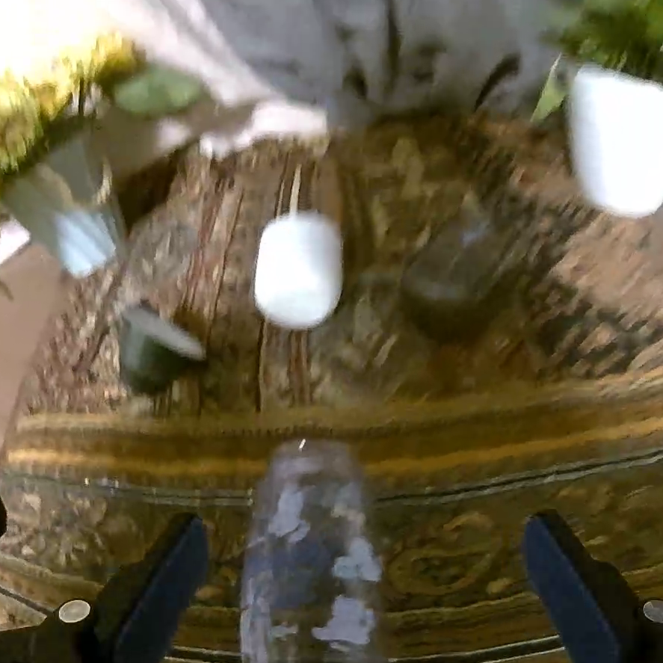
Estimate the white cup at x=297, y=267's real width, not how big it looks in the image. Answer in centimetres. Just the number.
6.5
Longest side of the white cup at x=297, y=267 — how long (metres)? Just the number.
0.091
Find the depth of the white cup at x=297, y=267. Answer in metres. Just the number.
0.319
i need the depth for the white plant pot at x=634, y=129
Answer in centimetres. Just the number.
30.2
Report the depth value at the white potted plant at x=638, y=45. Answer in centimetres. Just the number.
26.3
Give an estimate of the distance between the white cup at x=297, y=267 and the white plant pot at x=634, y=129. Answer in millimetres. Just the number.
315
